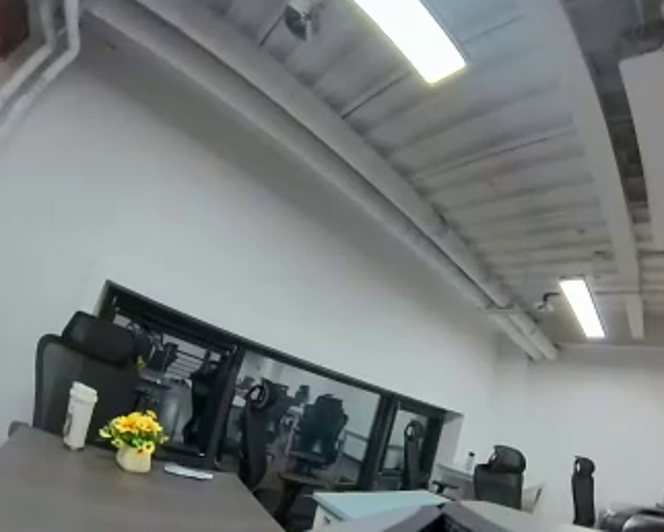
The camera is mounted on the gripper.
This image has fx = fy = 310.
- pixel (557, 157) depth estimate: 169 cm
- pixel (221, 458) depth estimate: 203 cm
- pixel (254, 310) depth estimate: 211 cm
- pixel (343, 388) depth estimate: 272 cm
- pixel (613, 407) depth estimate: 224 cm
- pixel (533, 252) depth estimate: 259 cm
